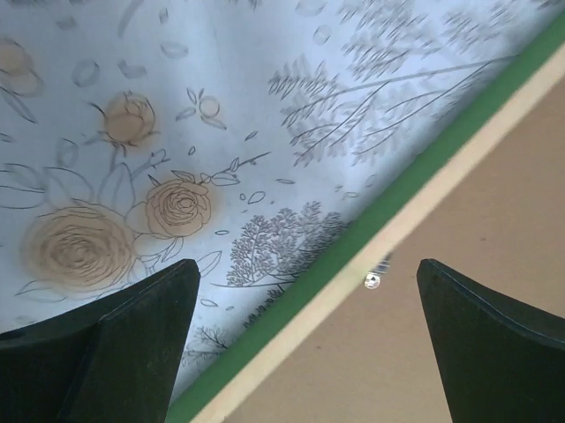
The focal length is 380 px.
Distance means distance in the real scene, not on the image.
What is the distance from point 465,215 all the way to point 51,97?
20.0 centimetres

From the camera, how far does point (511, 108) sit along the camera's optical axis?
0.18 m

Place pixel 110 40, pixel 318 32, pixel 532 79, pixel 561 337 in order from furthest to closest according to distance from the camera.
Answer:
pixel 532 79, pixel 318 32, pixel 110 40, pixel 561 337

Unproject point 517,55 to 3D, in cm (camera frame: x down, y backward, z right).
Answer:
(-8.3, -19.0, 12.5)

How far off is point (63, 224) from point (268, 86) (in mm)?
96

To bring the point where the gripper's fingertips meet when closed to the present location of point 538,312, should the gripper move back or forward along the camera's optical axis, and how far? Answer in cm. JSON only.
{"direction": "back", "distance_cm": 6.4}

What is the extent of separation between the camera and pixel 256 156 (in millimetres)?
166

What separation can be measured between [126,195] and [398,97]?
0.13m

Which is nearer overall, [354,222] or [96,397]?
[96,397]

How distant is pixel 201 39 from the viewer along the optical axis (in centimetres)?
14.3

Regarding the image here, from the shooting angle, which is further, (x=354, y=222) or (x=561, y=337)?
(x=354, y=222)

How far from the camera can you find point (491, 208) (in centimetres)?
21.2

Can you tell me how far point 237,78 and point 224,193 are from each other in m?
0.05

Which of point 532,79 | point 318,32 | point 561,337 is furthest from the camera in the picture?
point 532,79

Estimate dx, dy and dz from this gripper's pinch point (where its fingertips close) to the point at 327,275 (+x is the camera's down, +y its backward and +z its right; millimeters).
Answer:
(11, -38, 11)

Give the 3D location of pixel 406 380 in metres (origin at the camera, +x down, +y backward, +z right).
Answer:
(0.112, -0.244, 0.083)

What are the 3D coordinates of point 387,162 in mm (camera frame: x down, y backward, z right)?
(-25, -189, 53)

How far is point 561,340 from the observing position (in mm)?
63

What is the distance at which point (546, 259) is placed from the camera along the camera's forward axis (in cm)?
24.8

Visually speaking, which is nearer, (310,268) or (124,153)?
(124,153)

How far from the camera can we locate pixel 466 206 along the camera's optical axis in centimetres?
20.5

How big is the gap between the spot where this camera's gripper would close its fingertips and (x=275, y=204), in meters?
0.04

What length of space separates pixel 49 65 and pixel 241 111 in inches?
2.59

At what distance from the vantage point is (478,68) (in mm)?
187

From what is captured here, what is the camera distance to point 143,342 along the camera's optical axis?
0.10 m

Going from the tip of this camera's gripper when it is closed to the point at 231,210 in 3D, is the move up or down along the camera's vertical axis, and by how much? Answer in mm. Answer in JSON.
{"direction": "up", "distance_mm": 21}
